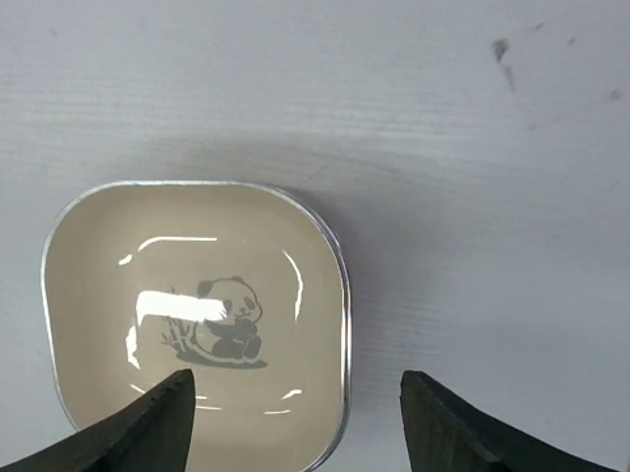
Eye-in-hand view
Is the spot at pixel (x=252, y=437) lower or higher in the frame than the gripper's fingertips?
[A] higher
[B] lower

B

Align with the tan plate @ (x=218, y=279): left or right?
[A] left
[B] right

A

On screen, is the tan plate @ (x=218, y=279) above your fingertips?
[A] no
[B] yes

B

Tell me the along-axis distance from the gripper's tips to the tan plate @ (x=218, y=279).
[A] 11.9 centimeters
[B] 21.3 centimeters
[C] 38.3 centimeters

A

